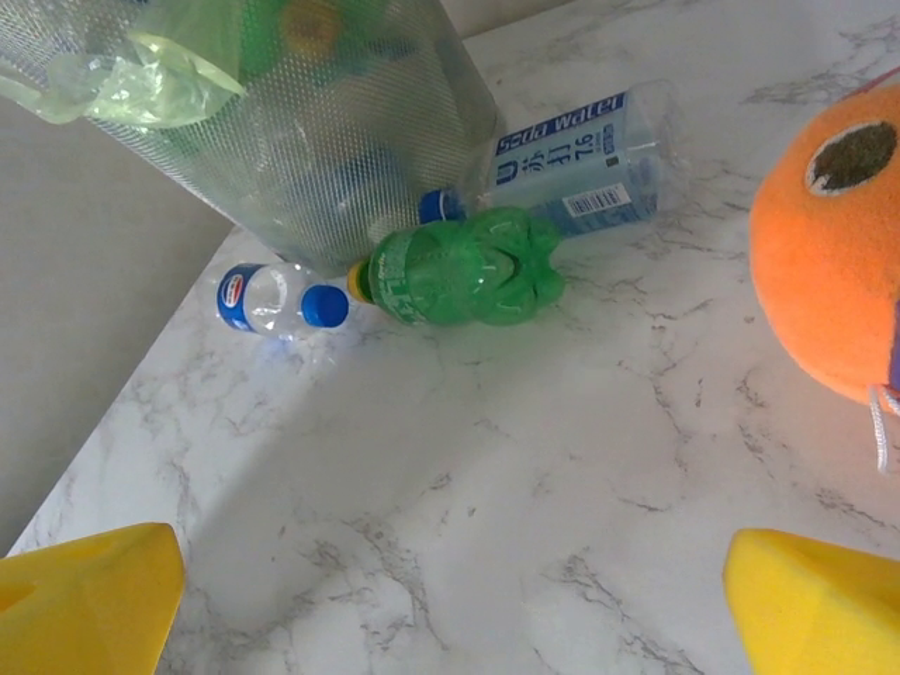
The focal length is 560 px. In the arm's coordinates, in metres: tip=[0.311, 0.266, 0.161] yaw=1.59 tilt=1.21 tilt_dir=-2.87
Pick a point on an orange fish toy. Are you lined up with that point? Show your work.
Orange fish toy: at (830, 238)
Where the gripper would land, going straight down: below the picture
Gap right in the picture ≈ 0.085 m
Gap up in the picture ≈ 0.086 m
Picture right, in the arm's axes = (cos(yaw), sin(yaw)) = (cos(1.59), sin(1.59)) = (-0.019, 1.000)
Picture up, in the arm's axes = (-sin(yaw), cos(yaw)) = (-1.000, -0.019)
Move = gap right × picture right + gap up × picture up = 0.085 × (-0.019, 1.000) + 0.086 × (-1.000, -0.019) = (-0.088, 0.083) m
Target = tip + move = (0.311, 0.266) + (-0.088, 0.083) = (0.223, 0.349) m
Distance to move = √((-0.088)² + 0.083²) = 0.121 m
Lined up (within 0.02 m)? 0.121 ≥ 0.02, so no
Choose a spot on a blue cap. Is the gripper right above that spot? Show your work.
Blue cap: at (325, 307)
Where the gripper would land, going straight down: below the picture
Gap right in the picture ≈ -0.174 m
Gap up in the picture ≈ 0.233 m
Picture right, in the arm's axes = (cos(yaw), sin(yaw)) = (cos(1.59), sin(1.59)) = (-0.019, 1.000)
Picture up, in the arm's axes = (-sin(yaw), cos(yaw)) = (-1.000, -0.019)
Move = gap right × picture right + gap up × picture up = -0.174 × (-0.019, 1.000) + 0.233 × (-1.000, -0.019) = (-0.230, -0.178) m
Target = tip + move = (0.311, 0.266) + (-0.230, -0.178) = (0.081, 0.088) m
Distance to move = √((-0.230)² + (-0.178)²) = 0.291 m
Lined up (within 0.02 m)? 0.291 ≥ 0.02, so no
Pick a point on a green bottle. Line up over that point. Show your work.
Green bottle: at (466, 267)
Where the gripper would land, going straight down: below the picture
Gap right in the picture ≈ -0.047 m
Gap up in the picture ≈ 0.178 m
Picture right, in the arm's axes = (cos(yaw), sin(yaw)) = (cos(1.59), sin(1.59)) = (-0.019, 1.000)
Picture up, in the arm's axes = (-sin(yaw), cos(yaw)) = (-1.000, -0.019)
Move = gap right × picture right + gap up × picture up = -0.047 × (-0.019, 1.000) + 0.178 × (-1.000, -0.019) = (-0.177, -0.050) m
Target = tip + move = (0.311, 0.266) + (-0.177, -0.050) = (0.134, 0.216) m
Distance to move = √((-0.177)² + (-0.050)²) = 0.184 m
Lined up already (within 0.02 m)? 0.184 ≥ 0.02, so no
